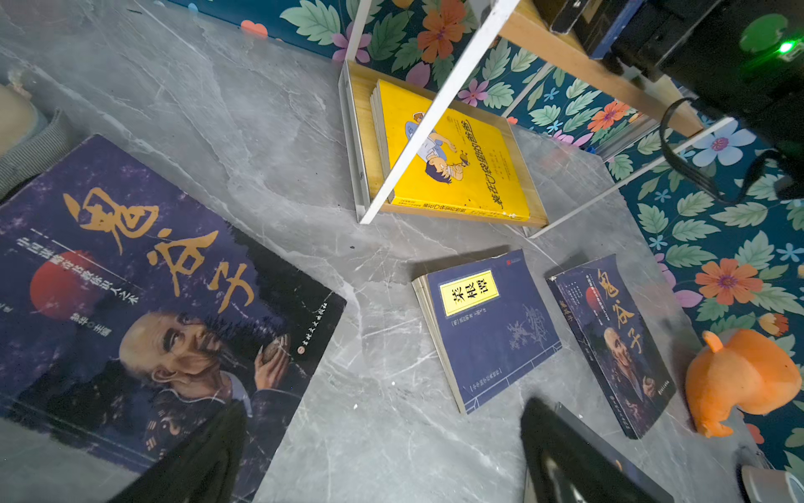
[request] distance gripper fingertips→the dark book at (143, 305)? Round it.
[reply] Something like 7 in.
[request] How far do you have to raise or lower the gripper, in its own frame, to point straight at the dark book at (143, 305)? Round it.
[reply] Go 1 in down.
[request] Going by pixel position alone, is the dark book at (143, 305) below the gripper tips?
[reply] No.
